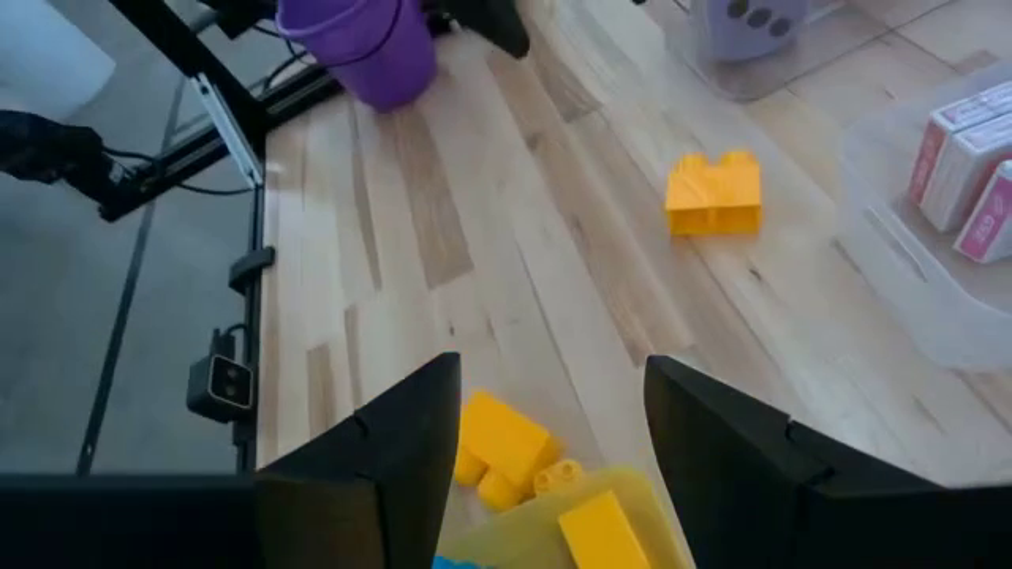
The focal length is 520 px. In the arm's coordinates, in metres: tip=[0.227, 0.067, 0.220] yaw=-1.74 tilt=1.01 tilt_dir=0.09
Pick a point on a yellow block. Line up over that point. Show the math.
Yellow block: pixel (508, 448)
Where the gripper would land: (684, 540)
Gap right in the image ≈ -0.093 m
Gap up in the image ≈ 0.054 m
Image right, in the arm's axes = (cos(yaw), sin(yaw)) = (cos(-1.74), sin(-1.74)) = (-0.168, -0.986)
Image up, in the arm's axes = (-sin(yaw), cos(yaw)) = (0.986, -0.168)
Move = gap right · image right + gap up · image up = -0.093 · (-0.168, -0.986) + 0.054 · (0.986, -0.168) = (0.069, 0.083) m
Goal = tip + move = (0.227, 0.067) + (0.069, 0.083) = (0.296, 0.150) m
Length of the move = √(0.069² + 0.083²) = 0.108 m
Lined up before moving (within 0.02 m)? 0.108 ≥ 0.02, so no
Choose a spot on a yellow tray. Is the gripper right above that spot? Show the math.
Yellow tray: pixel (517, 542)
Where the gripper would land: (684, 540)
Gap right in the image ≈ -0.089 m
Gap up in the image ≈ 0.000 m
Image right, in the arm's axes = (cos(yaw), sin(yaw)) = (cos(-1.74), sin(-1.74)) = (-0.168, -0.986)
Image up, in the arm's axes = (-sin(yaw), cos(yaw)) = (0.986, -0.168)
Move = gap right · image right + gap up · image up = -0.089 · (-0.168, -0.986) + 0.000 · (0.986, -0.168) = (0.015, 0.088) m
Goal = tip + move = (0.227, 0.067) + (0.015, 0.088) = (0.242, 0.155) m
Length of the move = √(0.015² + 0.088²) = 0.089 m
Lined up (within 0.02 m)? 0.089 ≥ 0.02, so no
